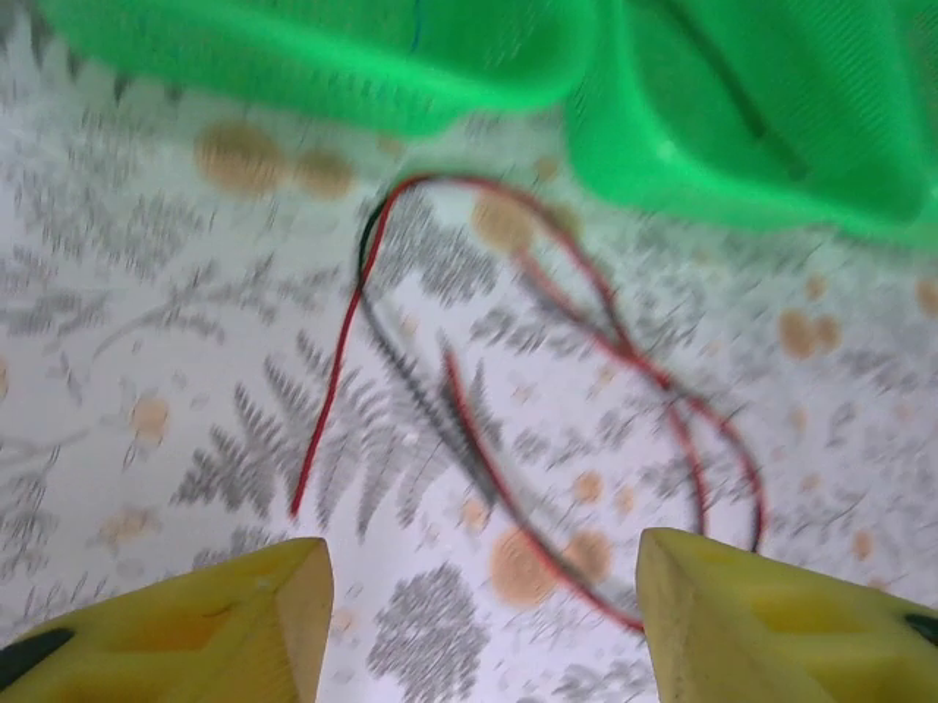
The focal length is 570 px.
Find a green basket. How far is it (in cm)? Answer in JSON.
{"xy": [399, 66], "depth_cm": 21.3}
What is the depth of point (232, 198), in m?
0.271
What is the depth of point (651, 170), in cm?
29.7
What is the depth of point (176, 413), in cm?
24.1
